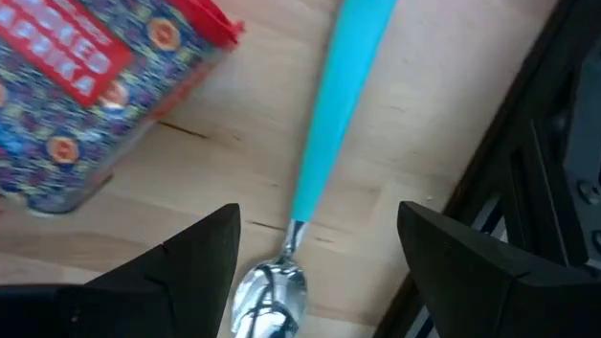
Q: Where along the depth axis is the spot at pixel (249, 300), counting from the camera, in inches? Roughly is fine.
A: 6
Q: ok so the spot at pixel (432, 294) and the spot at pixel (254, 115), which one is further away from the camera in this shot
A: spot at pixel (254, 115)
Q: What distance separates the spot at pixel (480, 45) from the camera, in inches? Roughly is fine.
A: 6
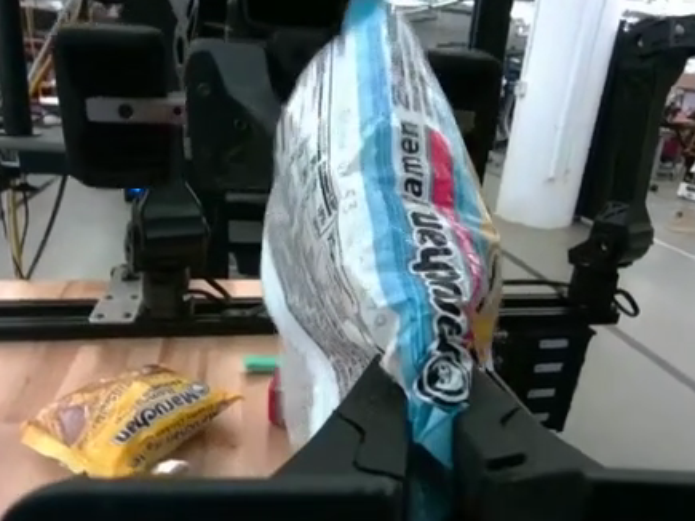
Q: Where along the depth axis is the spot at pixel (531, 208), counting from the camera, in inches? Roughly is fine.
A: 180
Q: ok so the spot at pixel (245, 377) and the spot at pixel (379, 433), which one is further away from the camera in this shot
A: spot at pixel (245, 377)
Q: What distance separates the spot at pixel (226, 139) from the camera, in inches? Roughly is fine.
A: 8
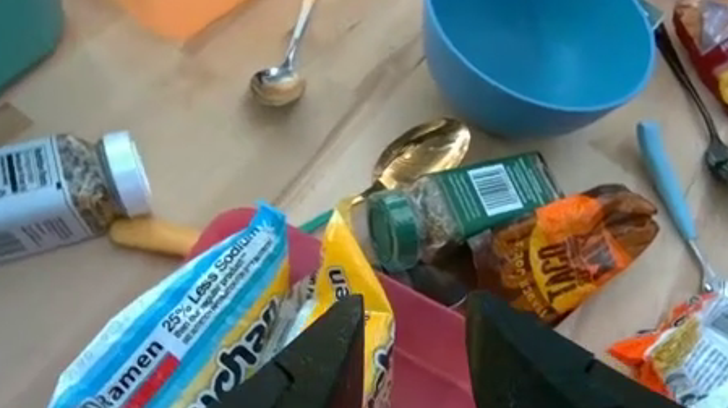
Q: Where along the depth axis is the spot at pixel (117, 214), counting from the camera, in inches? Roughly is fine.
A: 11
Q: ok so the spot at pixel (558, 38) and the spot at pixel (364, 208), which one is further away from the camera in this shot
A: spot at pixel (558, 38)
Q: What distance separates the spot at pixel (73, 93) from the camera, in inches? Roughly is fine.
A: 13
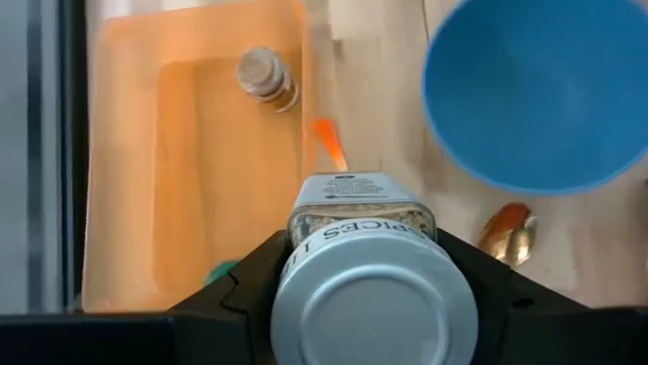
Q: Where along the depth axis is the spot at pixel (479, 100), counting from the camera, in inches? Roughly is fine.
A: 10
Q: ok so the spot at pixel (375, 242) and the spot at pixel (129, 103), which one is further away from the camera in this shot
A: spot at pixel (129, 103)
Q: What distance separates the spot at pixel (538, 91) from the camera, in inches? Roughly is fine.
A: 10
